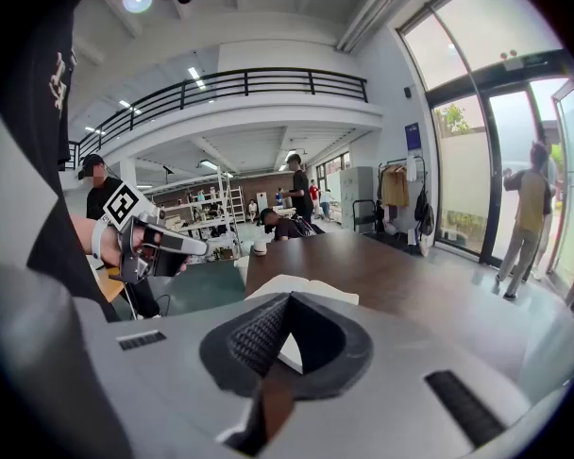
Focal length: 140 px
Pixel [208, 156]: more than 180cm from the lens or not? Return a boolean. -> true
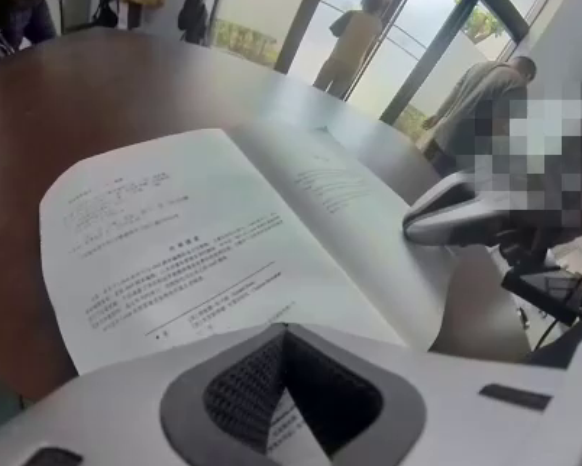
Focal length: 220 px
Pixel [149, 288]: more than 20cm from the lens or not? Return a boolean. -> false
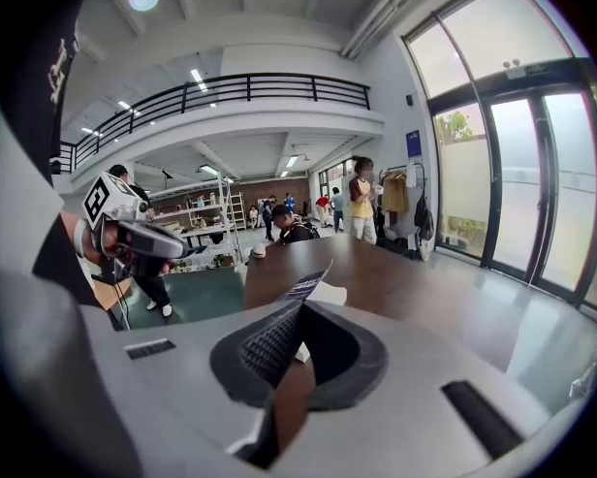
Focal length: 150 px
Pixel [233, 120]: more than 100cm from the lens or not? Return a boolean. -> true
